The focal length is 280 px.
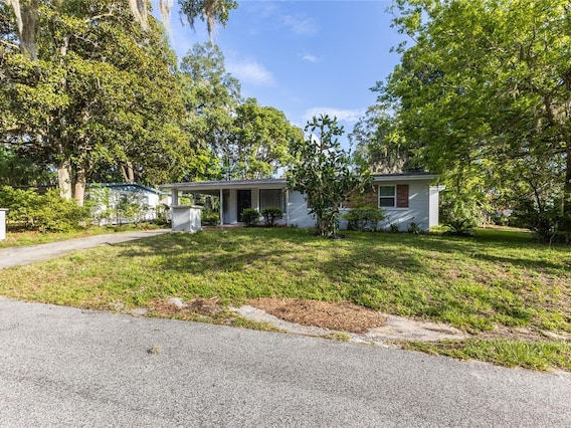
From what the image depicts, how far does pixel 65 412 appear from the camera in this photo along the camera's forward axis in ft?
6.51

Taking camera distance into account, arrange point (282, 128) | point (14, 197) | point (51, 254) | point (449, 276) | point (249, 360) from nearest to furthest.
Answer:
point (249, 360) → point (449, 276) → point (51, 254) → point (14, 197) → point (282, 128)

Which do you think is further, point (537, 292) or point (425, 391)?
point (537, 292)

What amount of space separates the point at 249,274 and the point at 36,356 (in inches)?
125

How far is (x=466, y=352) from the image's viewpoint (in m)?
2.83

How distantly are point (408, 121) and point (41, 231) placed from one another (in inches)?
605

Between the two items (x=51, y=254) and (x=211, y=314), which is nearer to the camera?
(x=211, y=314)

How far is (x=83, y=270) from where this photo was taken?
578cm

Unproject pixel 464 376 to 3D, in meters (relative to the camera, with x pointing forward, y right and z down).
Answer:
(2.40, 1.58, 1.43)

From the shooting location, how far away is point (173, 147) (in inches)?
667

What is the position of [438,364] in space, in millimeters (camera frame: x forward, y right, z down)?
(2609, 1467, 1436)

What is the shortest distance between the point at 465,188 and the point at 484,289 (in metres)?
7.87

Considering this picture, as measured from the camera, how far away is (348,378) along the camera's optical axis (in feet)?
7.80

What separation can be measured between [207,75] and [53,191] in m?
19.4

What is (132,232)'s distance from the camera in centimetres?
1304

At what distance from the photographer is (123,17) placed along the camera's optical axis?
46.2ft

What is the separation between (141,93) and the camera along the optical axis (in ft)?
47.5

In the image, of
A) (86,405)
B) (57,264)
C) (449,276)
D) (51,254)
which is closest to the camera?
(86,405)

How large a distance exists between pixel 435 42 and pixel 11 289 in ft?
42.4

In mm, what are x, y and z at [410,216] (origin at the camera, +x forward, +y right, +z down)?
(12375, 5669, 119)

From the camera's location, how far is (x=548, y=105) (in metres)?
7.52

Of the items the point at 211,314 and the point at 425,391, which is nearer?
the point at 425,391

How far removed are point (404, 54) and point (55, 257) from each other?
14.0 metres
